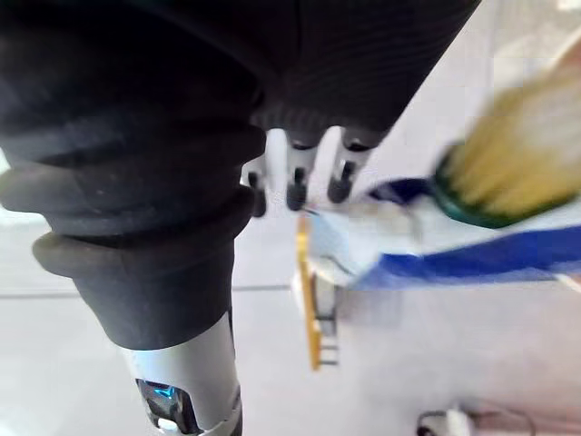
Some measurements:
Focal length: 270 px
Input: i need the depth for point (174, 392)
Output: 0.100 m
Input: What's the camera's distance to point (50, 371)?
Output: 0.733 m
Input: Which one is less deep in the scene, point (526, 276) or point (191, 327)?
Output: point (191, 327)
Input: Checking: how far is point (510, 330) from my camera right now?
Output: 0.585 m
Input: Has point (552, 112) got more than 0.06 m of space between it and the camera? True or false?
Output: true
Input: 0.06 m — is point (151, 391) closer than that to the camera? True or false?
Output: false
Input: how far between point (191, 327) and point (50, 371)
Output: 0.952 m
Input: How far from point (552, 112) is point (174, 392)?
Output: 0.174 m
